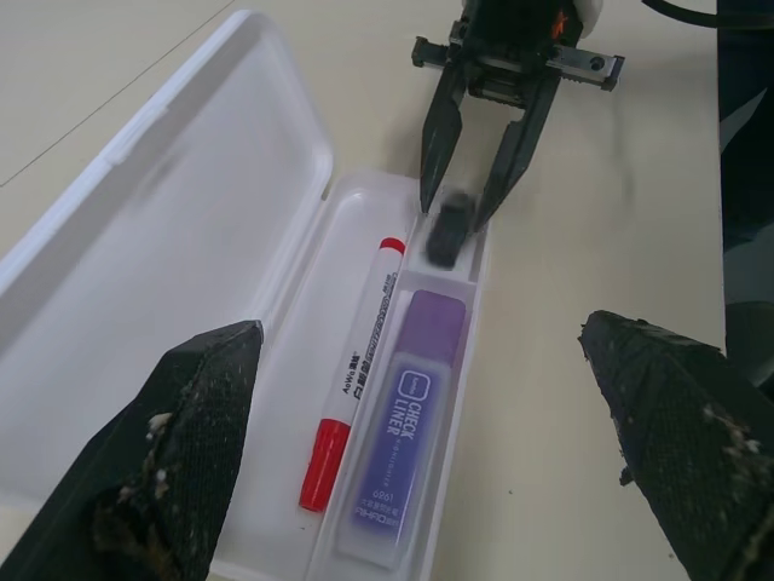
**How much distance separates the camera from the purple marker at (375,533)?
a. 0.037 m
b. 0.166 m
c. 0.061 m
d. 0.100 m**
b. 0.166 m

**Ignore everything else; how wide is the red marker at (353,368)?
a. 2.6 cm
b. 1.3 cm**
b. 1.3 cm

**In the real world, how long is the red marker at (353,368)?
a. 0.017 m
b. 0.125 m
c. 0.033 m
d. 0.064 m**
b. 0.125 m

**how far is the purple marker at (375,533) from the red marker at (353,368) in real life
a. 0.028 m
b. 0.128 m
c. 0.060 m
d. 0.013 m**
c. 0.060 m

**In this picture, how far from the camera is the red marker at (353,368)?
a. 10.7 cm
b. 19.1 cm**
b. 19.1 cm

